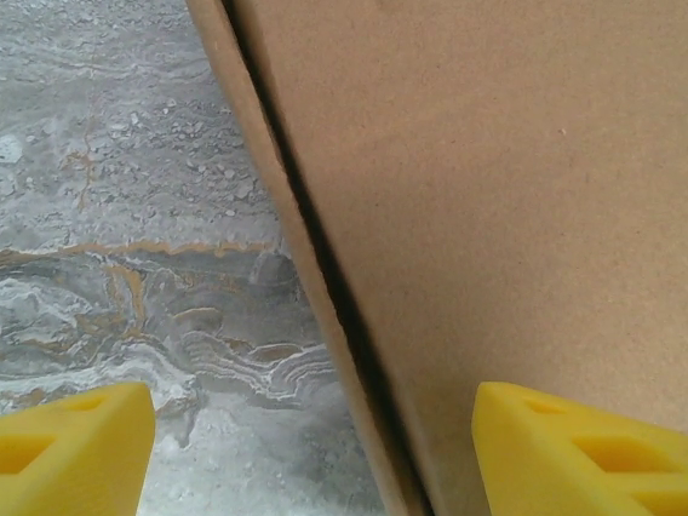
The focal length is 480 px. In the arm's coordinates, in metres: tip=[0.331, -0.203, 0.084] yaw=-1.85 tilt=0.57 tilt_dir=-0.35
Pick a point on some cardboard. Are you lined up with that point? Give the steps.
Cardboard: at (447, 156)
Spot straight below the gripper: (305, 359)
Offset right in the image ~ 0.037 m
Offset up in the image ~ 0.057 m
Image right, in the arm's axes = (cos(yaw), sin(yaw)) = (cos(-1.85), sin(-1.85)) = (-0.276, -0.961)
Image up, in the arm's axes = (-sin(yaw), cos(yaw)) = (0.961, -0.276)
Move = offset right * image right + offset up * image up = 0.037 * (-0.276, -0.961) + 0.057 * (0.961, -0.276) = (0.045, -0.051) m
Target = tip + move = (0.331, -0.203) + (0.045, -0.051) = (0.376, -0.254) m
Length of the move = sqrt(0.045**2 + (-0.051)**2) = 0.068 m
Lined up (within 0.02 m)? 0.068 >= 0.02, so no
